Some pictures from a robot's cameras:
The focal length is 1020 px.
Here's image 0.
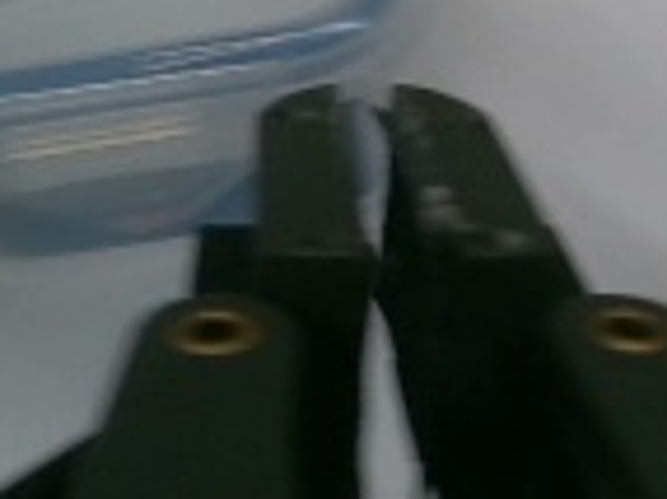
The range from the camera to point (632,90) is 18 cm.
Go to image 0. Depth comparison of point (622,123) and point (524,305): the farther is point (622,123).
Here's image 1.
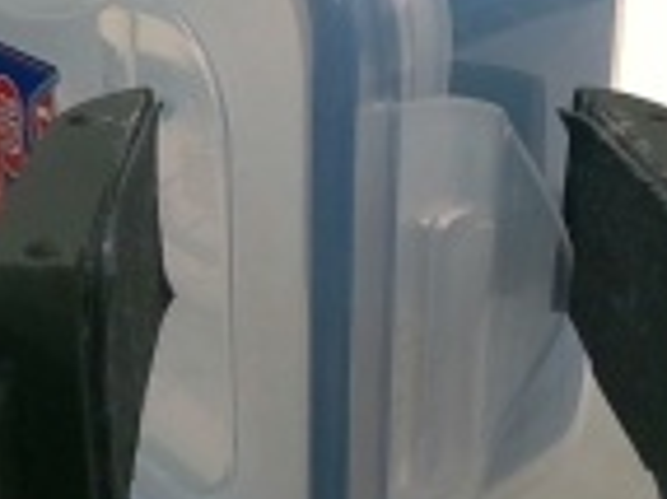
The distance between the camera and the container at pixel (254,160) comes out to 10 cm.
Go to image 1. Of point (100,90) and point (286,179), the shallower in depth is point (286,179).
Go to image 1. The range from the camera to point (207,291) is 11 cm.
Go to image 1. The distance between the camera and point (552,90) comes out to 12 cm.
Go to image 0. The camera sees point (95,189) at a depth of 16 cm.
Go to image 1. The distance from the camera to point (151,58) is 12 cm.
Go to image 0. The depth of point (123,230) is 17 cm.
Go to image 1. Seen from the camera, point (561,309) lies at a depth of 12 cm.
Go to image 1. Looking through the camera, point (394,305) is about 10 cm away.
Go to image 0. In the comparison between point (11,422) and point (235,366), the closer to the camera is point (235,366).
